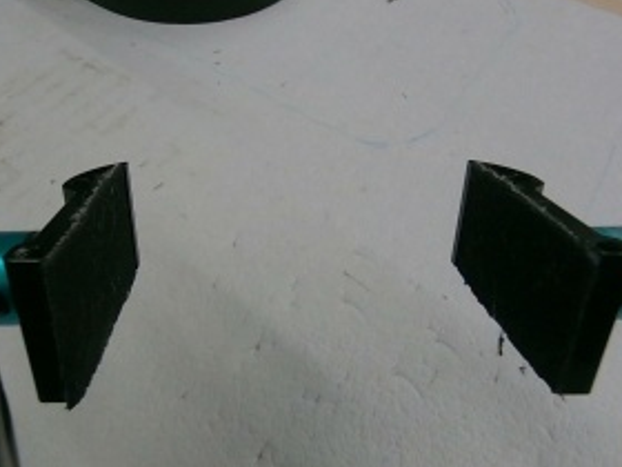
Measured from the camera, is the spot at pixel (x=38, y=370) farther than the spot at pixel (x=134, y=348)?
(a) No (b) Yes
(a)

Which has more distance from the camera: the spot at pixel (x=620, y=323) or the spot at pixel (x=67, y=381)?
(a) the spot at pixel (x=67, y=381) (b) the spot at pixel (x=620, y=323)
(b)

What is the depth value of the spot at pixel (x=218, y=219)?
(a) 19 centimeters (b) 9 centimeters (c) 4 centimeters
(a)

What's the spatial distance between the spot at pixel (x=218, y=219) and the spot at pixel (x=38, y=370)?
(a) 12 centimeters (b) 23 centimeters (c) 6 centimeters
(a)

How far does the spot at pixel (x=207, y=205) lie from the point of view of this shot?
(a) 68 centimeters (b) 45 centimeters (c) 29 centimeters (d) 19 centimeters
(d)

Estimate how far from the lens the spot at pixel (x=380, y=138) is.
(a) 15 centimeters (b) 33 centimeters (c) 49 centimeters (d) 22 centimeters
(d)

